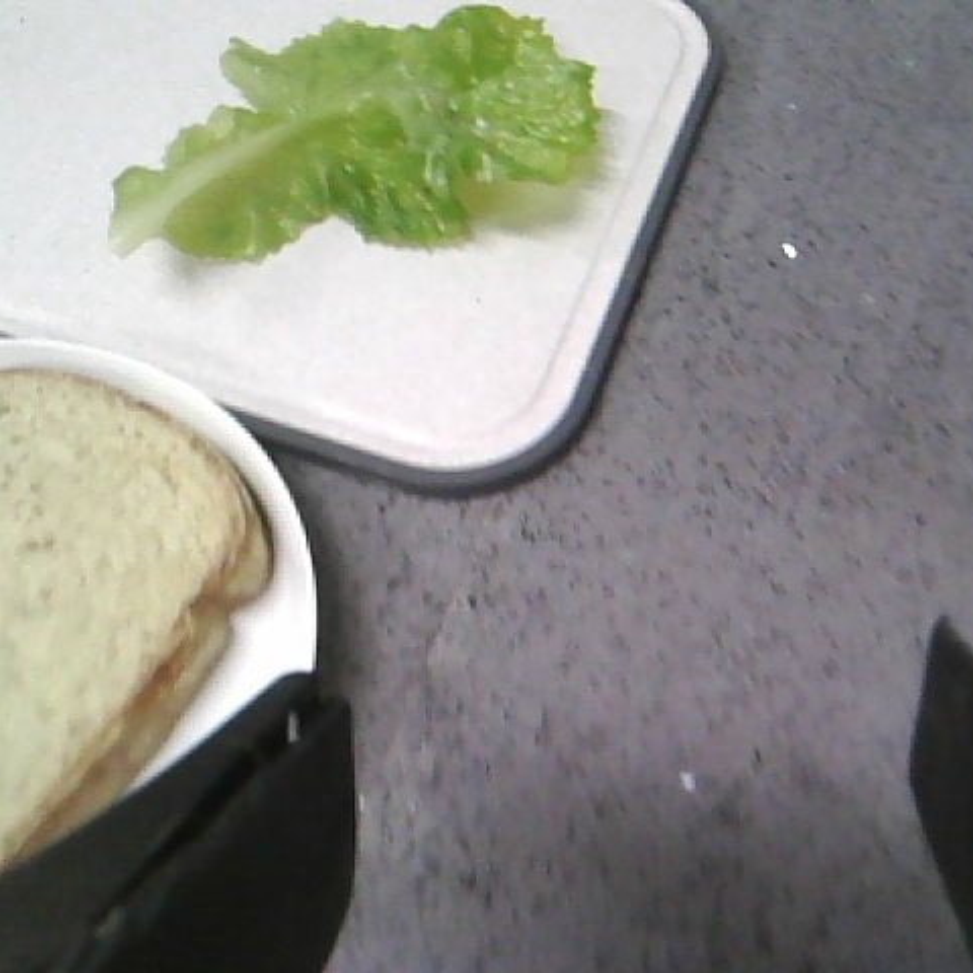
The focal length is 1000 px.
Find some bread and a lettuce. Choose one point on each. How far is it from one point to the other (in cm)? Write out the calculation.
Bread: at (116, 538), depth ≈ 24.6 cm
Lettuce: at (367, 126), depth ≈ 33.1 cm
Gap in the image plane ≈ 13.6 cm
Depth gap = 33.1 − 24.6 = 8.5 cm
Distance = √(gap in the image plane² + depth gap²) = √(13.6² + 8.5²) = 16.0 cm
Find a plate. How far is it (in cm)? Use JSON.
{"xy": [274, 629], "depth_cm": 24.6}
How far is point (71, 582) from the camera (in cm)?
23.9
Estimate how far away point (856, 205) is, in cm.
36.4
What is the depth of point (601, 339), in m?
0.314
